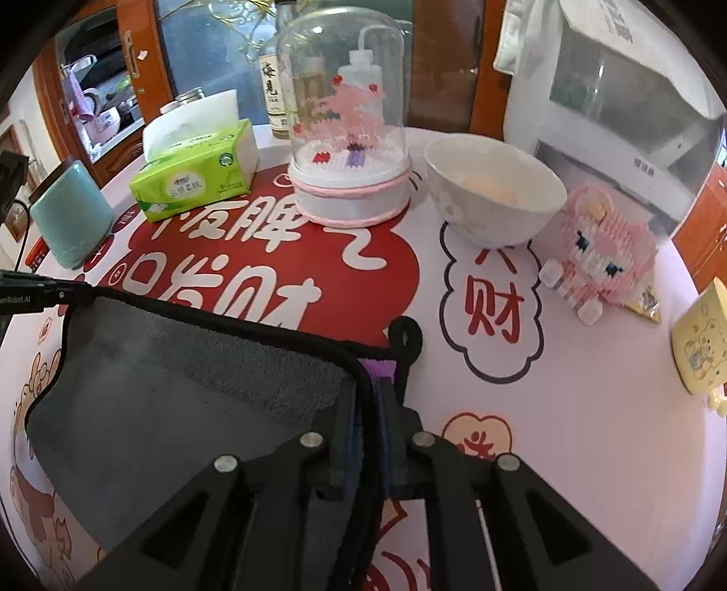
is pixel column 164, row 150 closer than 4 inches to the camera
no
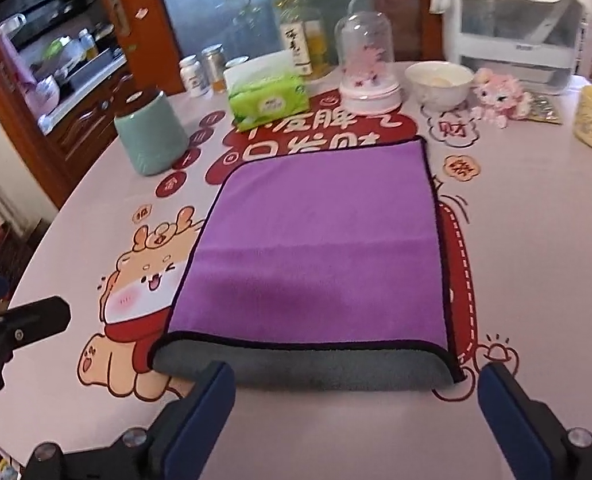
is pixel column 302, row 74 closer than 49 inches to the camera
yes
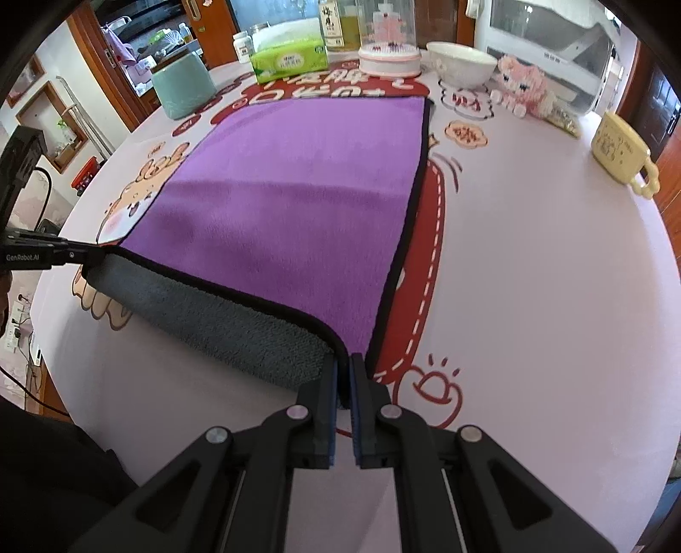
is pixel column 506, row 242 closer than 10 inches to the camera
yes
